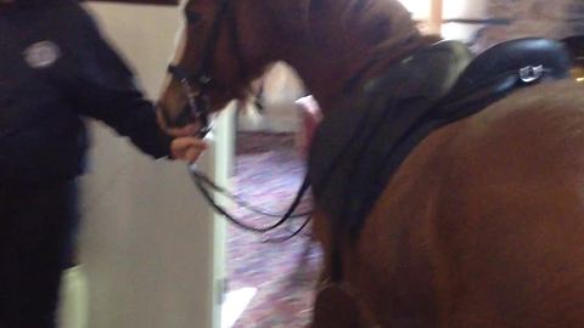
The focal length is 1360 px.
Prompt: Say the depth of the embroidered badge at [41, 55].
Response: 375.3 cm.

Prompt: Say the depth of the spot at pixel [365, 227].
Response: 334.0 cm.

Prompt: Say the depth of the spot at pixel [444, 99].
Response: 328.2 cm.

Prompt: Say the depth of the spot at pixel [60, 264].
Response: 390.5 cm.

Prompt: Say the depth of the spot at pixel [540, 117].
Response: 304.9 cm.

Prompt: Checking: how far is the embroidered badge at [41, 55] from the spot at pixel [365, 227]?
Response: 106.6 cm.

